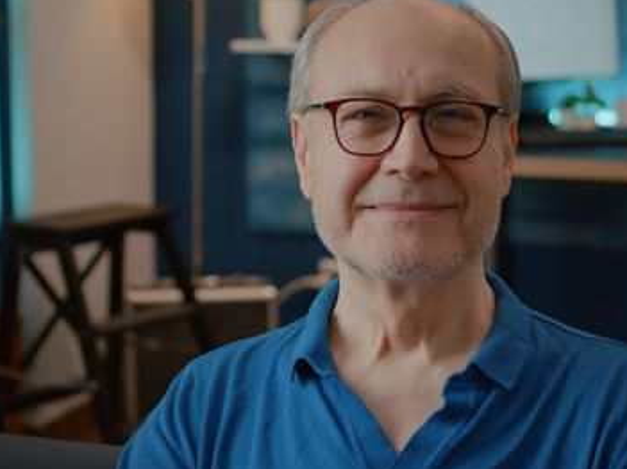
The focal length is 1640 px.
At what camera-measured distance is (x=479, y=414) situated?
1474mm

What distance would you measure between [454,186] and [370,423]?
0.24 m

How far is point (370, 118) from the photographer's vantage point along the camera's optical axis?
1.55 metres

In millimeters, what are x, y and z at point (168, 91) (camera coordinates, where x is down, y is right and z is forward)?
(-443, -449, 5077)

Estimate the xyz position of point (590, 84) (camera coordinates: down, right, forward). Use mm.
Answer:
(-422, 778, 4598)

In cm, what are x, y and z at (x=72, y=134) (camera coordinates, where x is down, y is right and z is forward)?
(-28, -67, 454)

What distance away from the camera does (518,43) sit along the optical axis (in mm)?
4462

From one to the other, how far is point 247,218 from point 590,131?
1252mm

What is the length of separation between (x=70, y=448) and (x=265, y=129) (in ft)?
11.3

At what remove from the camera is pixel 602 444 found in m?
1.44

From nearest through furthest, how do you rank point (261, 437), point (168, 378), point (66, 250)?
point (261, 437), point (66, 250), point (168, 378)

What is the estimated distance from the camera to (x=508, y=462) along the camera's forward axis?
145 cm

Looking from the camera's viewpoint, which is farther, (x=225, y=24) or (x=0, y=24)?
(x=225, y=24)

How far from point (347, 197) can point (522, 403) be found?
0.84 feet

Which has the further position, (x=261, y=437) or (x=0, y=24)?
(x=0, y=24)

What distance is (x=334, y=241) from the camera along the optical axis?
5.17 ft

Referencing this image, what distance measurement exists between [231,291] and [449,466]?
3.14m

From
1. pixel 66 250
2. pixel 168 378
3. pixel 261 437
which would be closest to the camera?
pixel 261 437

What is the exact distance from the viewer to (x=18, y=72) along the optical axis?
169 inches

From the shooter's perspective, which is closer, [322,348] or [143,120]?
[322,348]

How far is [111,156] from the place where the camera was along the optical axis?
189 inches

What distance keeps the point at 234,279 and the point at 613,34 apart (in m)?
1.27

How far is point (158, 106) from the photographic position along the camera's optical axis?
510 centimetres
